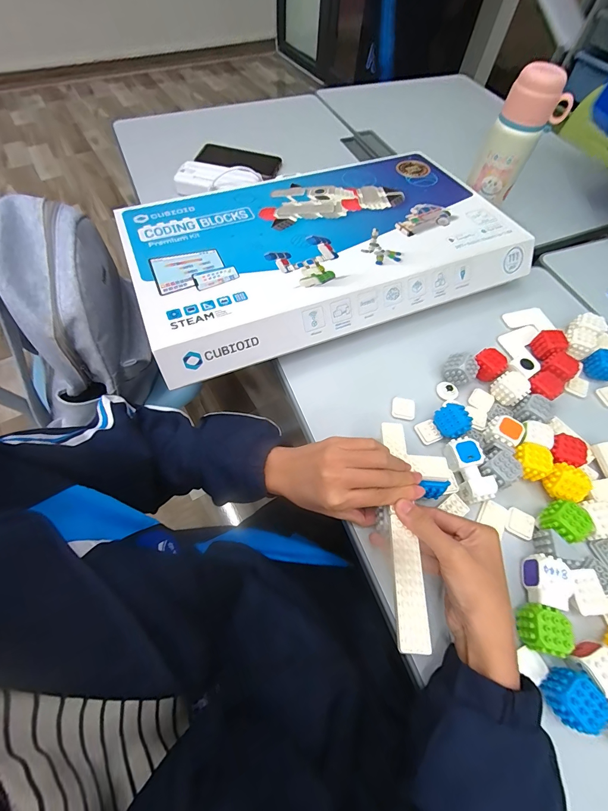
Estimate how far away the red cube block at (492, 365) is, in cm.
45.0
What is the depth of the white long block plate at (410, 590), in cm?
28.4
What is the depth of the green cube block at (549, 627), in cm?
31.0
